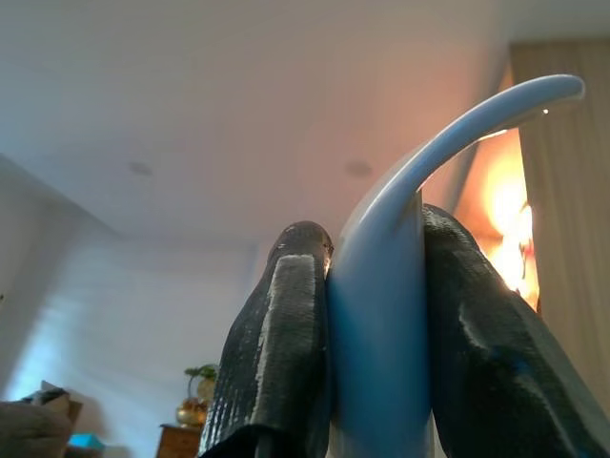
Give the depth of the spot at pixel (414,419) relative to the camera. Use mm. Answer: approx. 68 mm
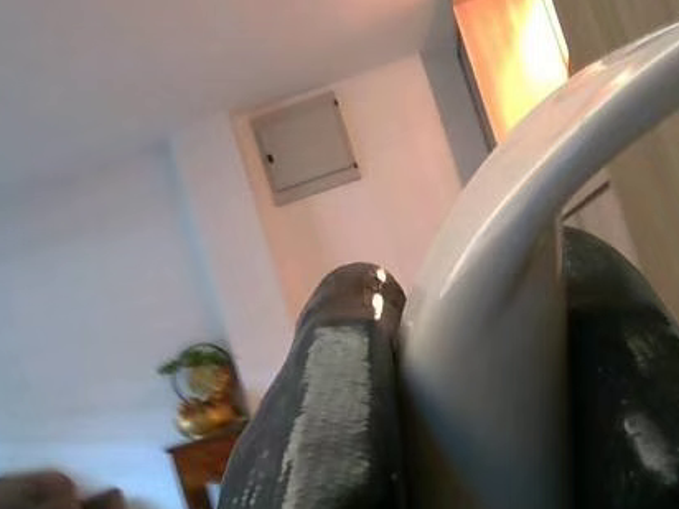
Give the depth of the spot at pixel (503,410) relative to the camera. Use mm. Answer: approx. 64 mm
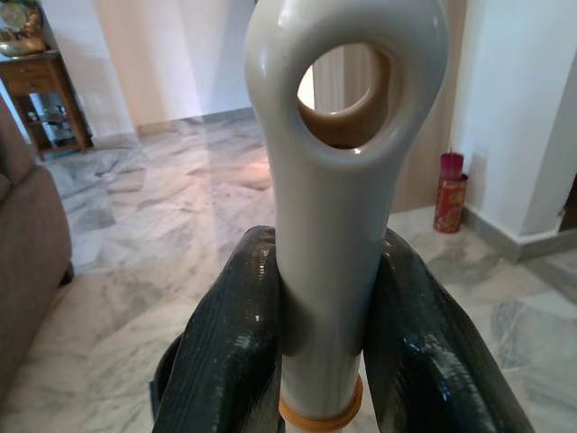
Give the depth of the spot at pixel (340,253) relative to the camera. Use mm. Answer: approx. 64 mm
